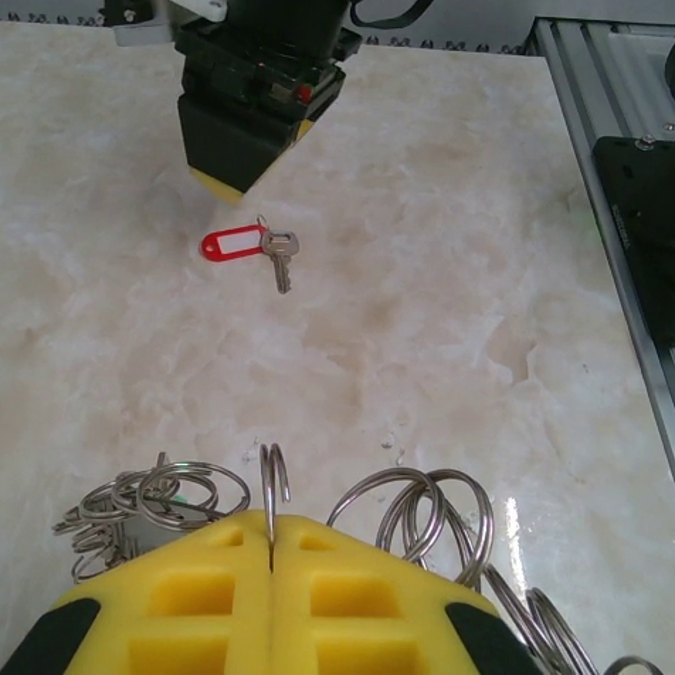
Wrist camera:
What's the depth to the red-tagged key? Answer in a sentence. The red-tagged key sits about 375 millimetres away.
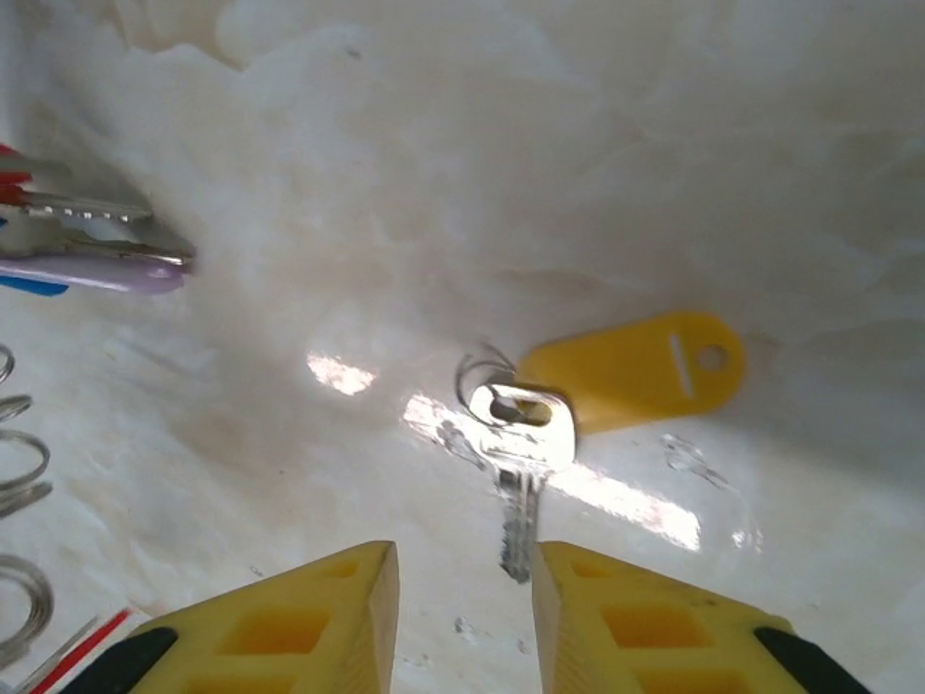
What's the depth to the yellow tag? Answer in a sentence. The yellow tag sits about 118 millimetres away.
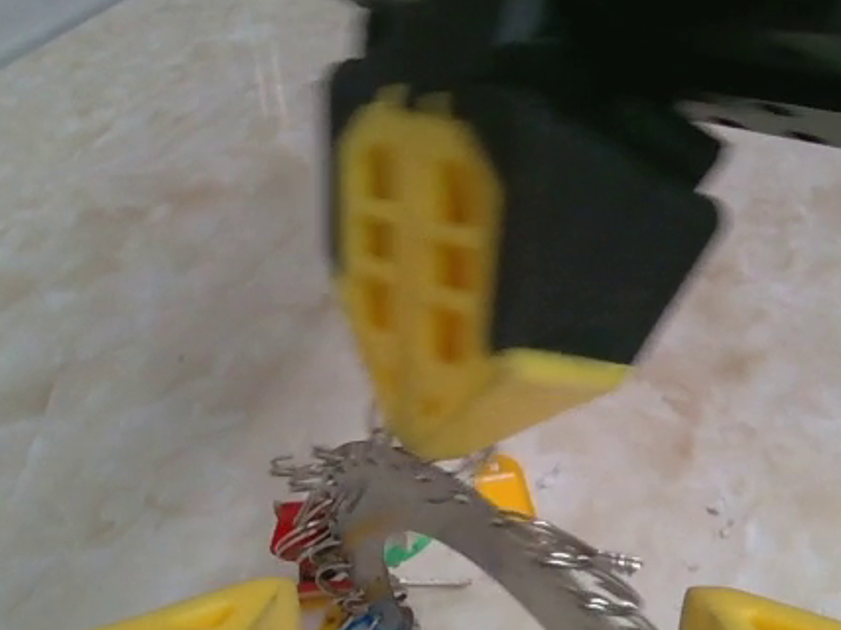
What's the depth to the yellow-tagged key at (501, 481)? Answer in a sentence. The yellow-tagged key at (501, 481) sits about 334 millimetres away.
